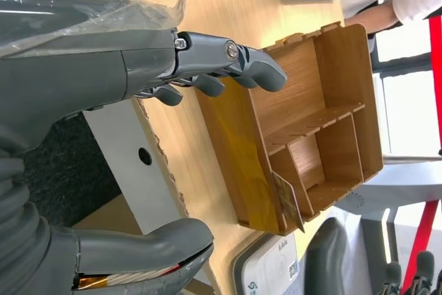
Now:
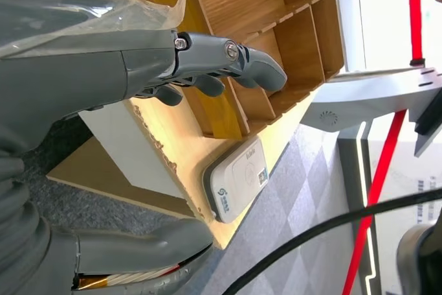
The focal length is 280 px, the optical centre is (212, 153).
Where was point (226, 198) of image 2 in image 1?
[256, 293]
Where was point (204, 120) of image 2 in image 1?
[241, 207]
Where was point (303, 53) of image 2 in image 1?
[342, 153]
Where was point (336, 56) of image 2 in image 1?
[375, 158]
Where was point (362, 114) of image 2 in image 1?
[389, 200]
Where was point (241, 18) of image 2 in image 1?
[286, 118]
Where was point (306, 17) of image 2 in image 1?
[347, 123]
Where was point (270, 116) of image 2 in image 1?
[308, 212]
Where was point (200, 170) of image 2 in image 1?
[231, 259]
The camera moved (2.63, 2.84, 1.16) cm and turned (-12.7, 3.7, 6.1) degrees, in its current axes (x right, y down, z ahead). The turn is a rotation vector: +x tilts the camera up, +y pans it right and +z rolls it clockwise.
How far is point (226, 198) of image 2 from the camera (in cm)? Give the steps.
Same point in image 1: (256, 293)
Lens distortion: small
Corrected for the turn = (256, 293) rotated by (12.7, -3.7, -6.1) degrees = (245, 217)
Shift in x = 245 - 226 = 19 px
Pixels from centre = 245 - 212 = 33 px
Depth = (focal length * move right - pixels from centre * move ahead) / shift = (280 * 2.63 - 33 * 1.16) / 19 = (736.4 - 38.28) / 19 = 698.12 / 19 = 36.7 cm
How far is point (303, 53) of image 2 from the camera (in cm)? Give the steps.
Same point in image 1: (342, 153)
Lens distortion: small
Corrected for the turn = (342, 153) rotated by (12.7, -3.7, -6.1) degrees = (320, 78)
Shift in y = 78 - 53 = 25 px
Pixels from centre = 78 - 153 = -75 px
Depth = (focal length * move down - pixels from centre * move ahead) / shift = (280 * 2.84 - (-75) * 1.16) / 25 = (795.2 - (-87)) / 25 = 882.2 / 25 = 35.3 cm
